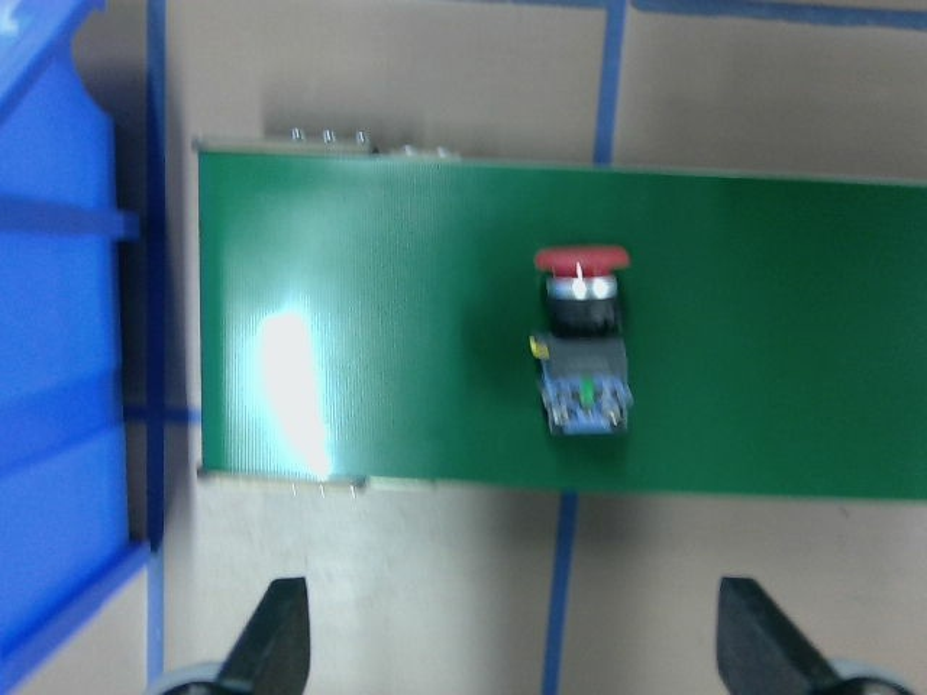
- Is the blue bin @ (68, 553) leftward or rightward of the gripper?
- Left.
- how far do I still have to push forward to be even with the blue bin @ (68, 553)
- 16.1 cm.
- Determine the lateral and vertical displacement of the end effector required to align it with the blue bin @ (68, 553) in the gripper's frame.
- Left: 20.9 cm / down: 6.1 cm.
